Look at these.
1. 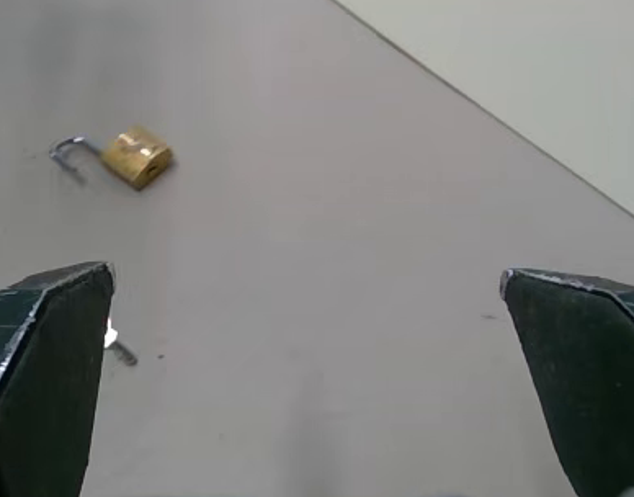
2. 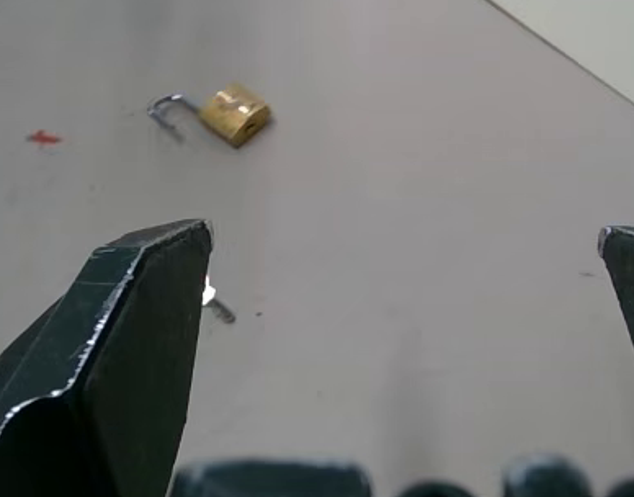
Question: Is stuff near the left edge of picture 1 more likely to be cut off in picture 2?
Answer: no

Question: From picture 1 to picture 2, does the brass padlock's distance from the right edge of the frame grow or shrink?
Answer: shrink

